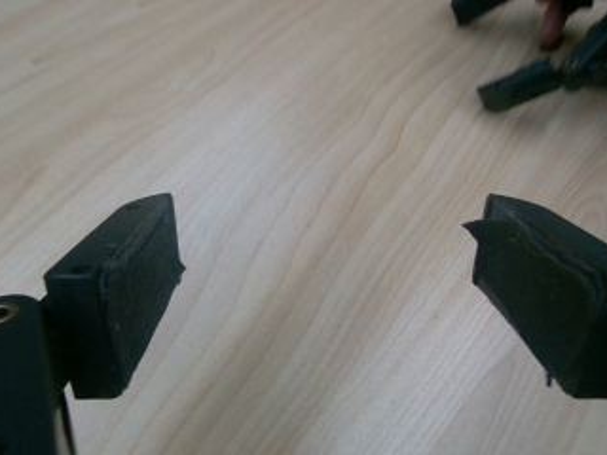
Give me the direct distance from the surface at (x=300, y=105) to the surface at (x=505, y=410). Use cm. A rough figure will do.
Answer: 19cm
I need to know which is nearer the camera, the surface at (x=124, y=146) or the surface at (x=505, y=410).
Answer: The surface at (x=505, y=410)
Find which of the surface at (x=494, y=414) and the surface at (x=446, y=165) lies farther from the camera.
Answer: The surface at (x=446, y=165)
From the camera's point of view, is the surface at (x=327, y=186) or the surface at (x=154, y=395) farther away?
Answer: The surface at (x=327, y=186)
I need to know if the surface at (x=300, y=105) is closer than 50cm to the camera.
Answer: Yes
need distance the surface at (x=446, y=165) to the surface at (x=327, y=186)
Use cm. A rough figure will do.
Answer: 7cm
